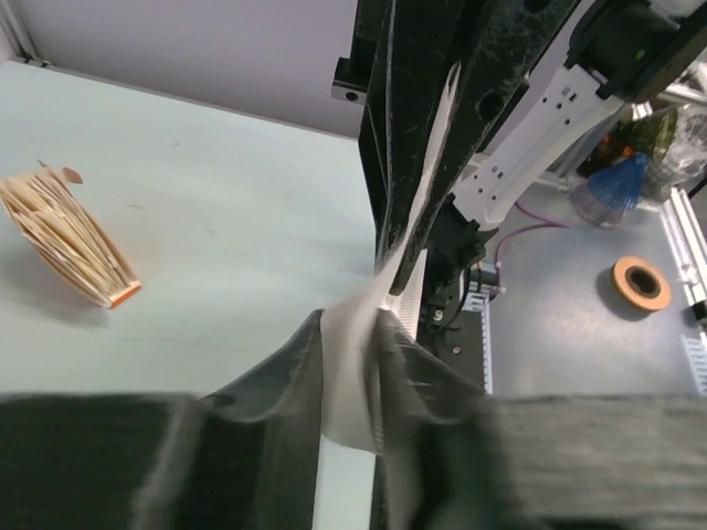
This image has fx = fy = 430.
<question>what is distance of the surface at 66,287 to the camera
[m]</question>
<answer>~0.542 m</answer>
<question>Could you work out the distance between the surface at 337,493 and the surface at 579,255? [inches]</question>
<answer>~22.0 in</answer>
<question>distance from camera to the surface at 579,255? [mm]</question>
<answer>~747 mm</answer>
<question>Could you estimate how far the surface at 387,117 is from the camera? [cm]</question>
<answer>~15.2 cm</answer>
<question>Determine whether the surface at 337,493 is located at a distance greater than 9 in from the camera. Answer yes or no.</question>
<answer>yes</answer>
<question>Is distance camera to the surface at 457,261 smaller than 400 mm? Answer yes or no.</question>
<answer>no</answer>
